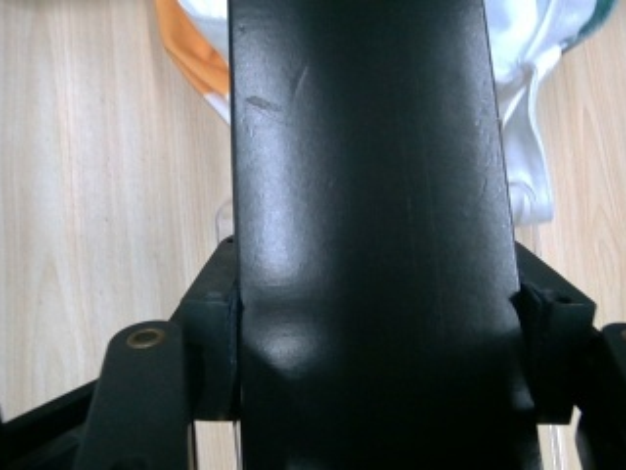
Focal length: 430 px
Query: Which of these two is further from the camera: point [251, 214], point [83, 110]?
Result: point [83, 110]
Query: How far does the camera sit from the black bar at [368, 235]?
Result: 77mm
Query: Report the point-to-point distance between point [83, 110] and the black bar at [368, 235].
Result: 236mm
